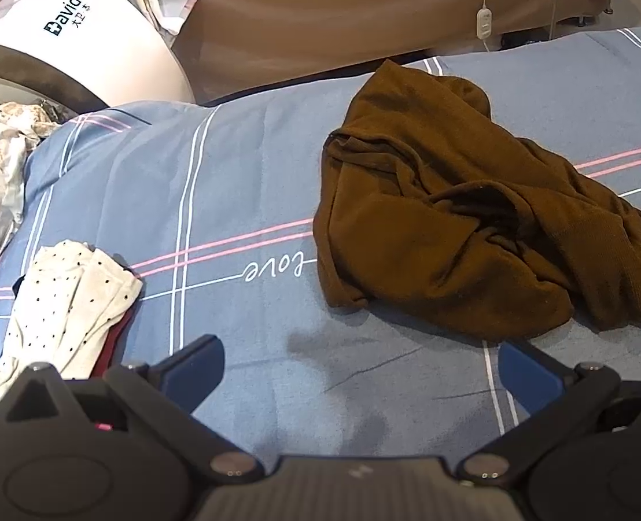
The range from the camera to the spot at (612, 81) is 39.2 centimetres.
Out of the spot at (360, 51) and the spot at (139, 2), the one further from the camera is the spot at (360, 51).
From where the picture was taken, the spot at (610, 198) is about 30.7 centimetres away.
Measured from the camera, the spot at (401, 285) is 33.0 centimetres away.
The spot at (94, 33) has a depth from the camera of 70.8 centimetres.
